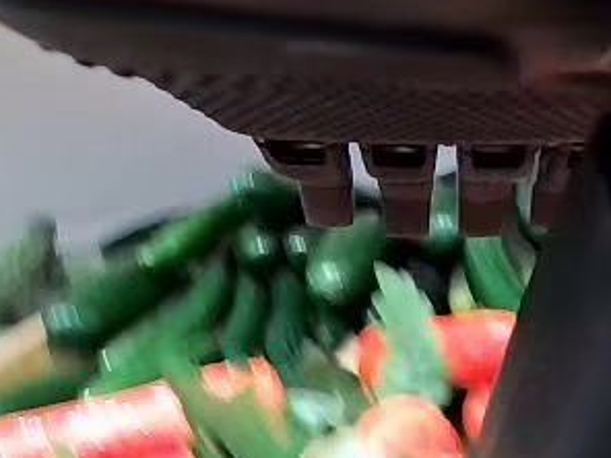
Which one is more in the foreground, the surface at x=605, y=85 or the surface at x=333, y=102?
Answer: The surface at x=605, y=85
